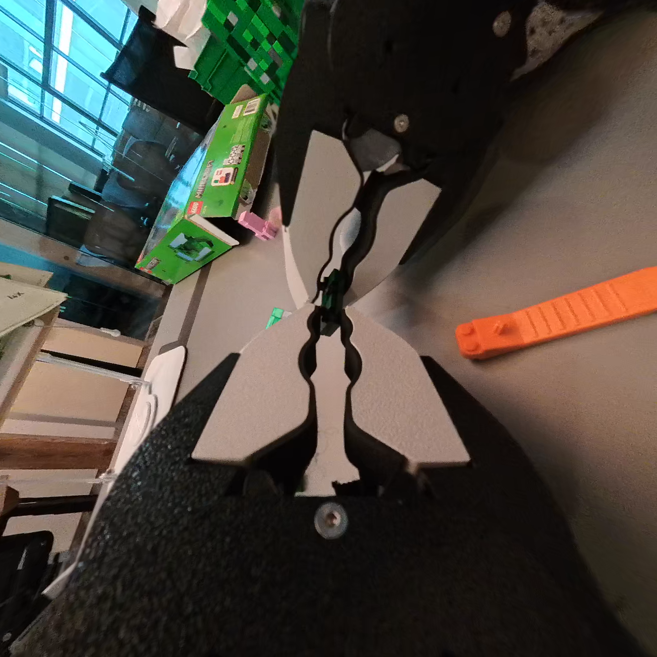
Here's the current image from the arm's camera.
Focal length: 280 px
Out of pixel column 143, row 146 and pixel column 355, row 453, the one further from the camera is pixel column 143, row 146.
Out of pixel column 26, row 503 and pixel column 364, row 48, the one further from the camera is pixel column 26, row 503.
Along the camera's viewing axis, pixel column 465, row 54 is ten centimetres out.
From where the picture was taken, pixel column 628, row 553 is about eight centimetres away.
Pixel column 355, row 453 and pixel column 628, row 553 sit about nine centimetres from each other.
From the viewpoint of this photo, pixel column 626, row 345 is ten centimetres away.
